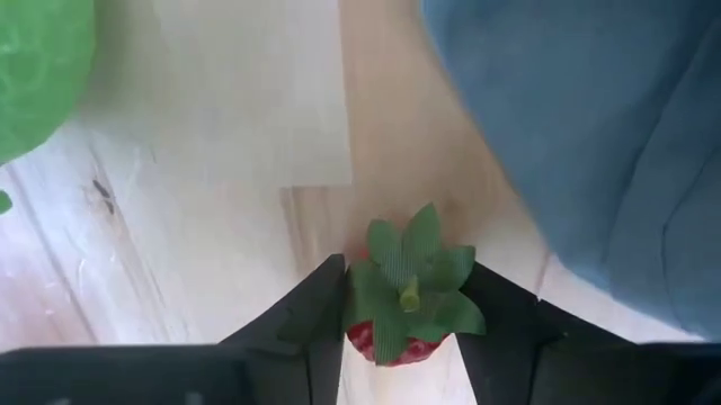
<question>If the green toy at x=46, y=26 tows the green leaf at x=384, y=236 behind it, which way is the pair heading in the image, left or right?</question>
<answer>left</answer>
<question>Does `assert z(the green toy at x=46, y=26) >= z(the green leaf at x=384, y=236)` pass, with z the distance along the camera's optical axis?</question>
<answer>no</answer>
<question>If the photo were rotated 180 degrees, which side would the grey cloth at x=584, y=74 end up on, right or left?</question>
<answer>left</answer>
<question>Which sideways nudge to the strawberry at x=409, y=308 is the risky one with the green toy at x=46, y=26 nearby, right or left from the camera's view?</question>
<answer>left</answer>
